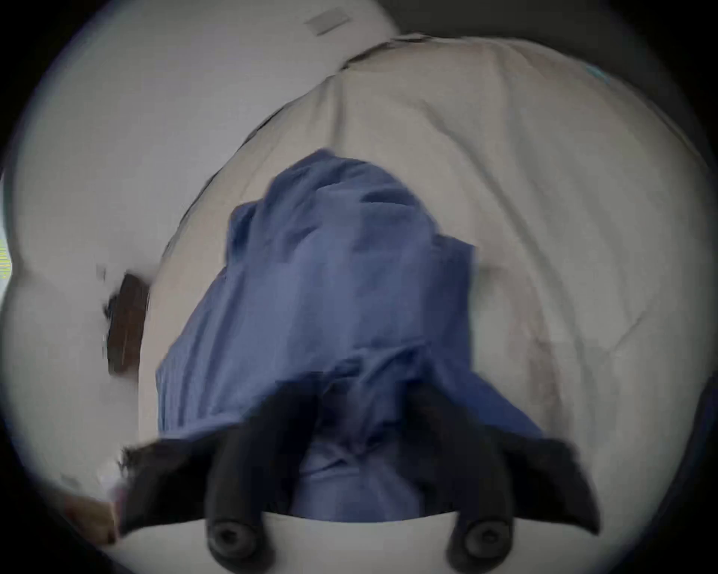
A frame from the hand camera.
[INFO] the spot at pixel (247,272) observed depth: 22 cm.
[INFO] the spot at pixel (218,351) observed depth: 21 cm.
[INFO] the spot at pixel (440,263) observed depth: 11 cm.
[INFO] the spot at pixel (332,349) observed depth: 12 cm.
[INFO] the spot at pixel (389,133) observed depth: 20 cm.
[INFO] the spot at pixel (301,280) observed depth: 16 cm.
